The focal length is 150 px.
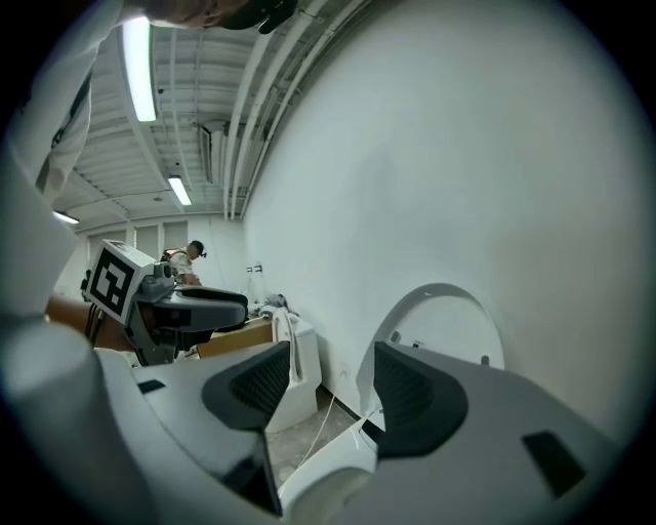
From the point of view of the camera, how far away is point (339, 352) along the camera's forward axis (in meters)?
0.847

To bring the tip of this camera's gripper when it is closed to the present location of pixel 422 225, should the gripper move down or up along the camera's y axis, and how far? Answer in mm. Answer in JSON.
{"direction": "up", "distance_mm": 180}

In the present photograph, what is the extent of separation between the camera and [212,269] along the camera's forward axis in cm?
336.2

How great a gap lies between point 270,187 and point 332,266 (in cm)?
147.8

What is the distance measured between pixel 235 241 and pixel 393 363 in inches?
178.57

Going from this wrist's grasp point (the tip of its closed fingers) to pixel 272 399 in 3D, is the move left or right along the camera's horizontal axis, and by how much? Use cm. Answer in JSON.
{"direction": "left", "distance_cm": 2.7}

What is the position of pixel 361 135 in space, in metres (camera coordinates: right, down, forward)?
(0.139, -0.588, 0.572)

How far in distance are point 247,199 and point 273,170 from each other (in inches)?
69.54

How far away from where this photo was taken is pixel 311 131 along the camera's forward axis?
898 millimetres

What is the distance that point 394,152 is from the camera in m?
0.468

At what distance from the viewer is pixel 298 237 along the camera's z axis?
45.03 inches

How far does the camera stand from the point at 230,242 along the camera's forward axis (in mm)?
3667

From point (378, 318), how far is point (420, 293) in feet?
0.814

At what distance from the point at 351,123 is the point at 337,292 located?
875mm

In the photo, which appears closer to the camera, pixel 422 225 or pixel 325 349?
pixel 422 225

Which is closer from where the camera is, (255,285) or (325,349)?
(325,349)

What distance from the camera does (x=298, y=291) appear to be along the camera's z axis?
1232mm

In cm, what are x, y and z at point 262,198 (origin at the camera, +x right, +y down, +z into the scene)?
(-94.6, -94.7, 196.7)

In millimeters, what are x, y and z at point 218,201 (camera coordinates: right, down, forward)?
(-2814, -1629, 3248)

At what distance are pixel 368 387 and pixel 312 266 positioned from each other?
0.744 meters

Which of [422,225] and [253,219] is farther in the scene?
[253,219]

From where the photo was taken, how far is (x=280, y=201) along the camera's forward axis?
142.1cm

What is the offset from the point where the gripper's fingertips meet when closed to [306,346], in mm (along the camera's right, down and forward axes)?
(-130, 412, 732)

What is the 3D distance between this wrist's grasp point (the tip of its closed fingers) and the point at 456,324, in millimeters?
404

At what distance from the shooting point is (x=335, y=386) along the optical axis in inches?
36.34

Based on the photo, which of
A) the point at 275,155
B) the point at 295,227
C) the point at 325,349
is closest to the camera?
the point at 325,349

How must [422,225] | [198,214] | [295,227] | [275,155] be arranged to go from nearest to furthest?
[422,225] < [295,227] < [275,155] < [198,214]
